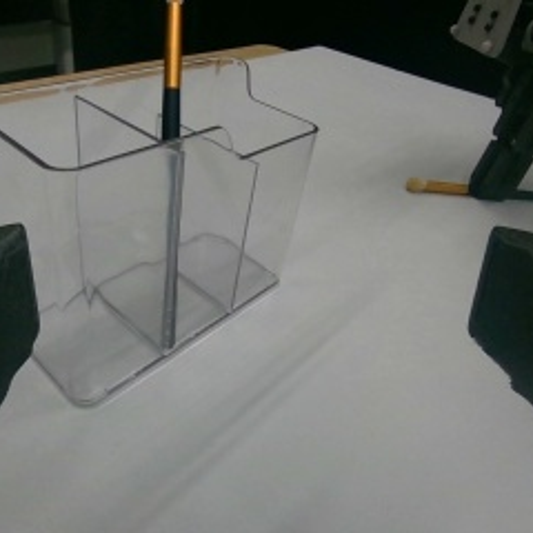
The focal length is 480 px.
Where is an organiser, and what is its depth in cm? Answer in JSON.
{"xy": [156, 216], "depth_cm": 15.7}
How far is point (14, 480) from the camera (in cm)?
15.9
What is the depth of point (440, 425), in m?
0.196
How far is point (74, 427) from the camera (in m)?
0.178
